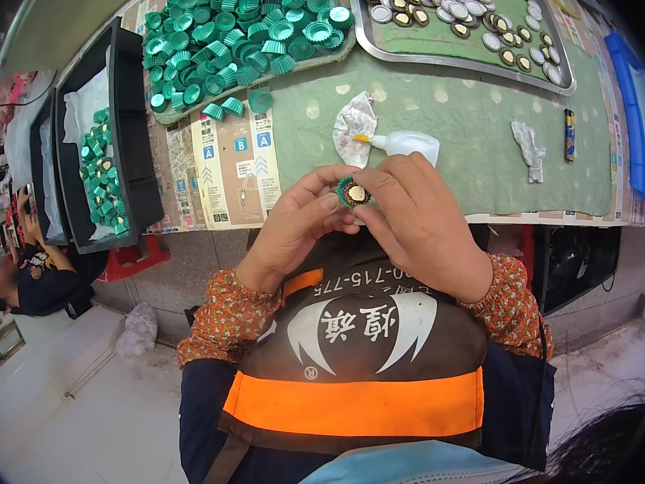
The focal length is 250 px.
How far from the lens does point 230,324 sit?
1.020ft

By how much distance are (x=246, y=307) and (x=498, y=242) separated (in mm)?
1199

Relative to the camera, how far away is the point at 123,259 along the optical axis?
143.1cm

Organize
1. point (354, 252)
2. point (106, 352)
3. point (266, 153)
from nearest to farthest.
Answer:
point (266, 153) → point (354, 252) → point (106, 352)

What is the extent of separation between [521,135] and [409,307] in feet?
0.90

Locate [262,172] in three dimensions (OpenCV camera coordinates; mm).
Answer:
(-83, -96, 328)

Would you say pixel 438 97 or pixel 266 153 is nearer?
pixel 438 97

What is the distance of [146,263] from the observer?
45.53 inches

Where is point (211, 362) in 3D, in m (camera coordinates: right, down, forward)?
(-0.153, 0.171, 0.294)

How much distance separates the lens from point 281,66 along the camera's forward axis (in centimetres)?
24.4

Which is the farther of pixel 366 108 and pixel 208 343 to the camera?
pixel 208 343

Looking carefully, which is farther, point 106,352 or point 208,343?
point 106,352

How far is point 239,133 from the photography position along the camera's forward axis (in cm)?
31.3

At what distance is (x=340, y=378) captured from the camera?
0.726 feet

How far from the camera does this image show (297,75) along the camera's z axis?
0.894 ft

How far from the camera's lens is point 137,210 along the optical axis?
1.018 ft

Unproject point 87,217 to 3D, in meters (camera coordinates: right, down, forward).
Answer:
(-0.570, -0.061, 0.400)

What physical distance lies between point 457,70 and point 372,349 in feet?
1.14

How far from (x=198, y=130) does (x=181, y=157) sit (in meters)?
0.06

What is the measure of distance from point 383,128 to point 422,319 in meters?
0.22

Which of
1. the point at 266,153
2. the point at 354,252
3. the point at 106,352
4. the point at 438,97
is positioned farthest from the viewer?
the point at 106,352

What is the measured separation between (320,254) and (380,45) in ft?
1.06

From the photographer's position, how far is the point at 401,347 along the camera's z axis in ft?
0.71
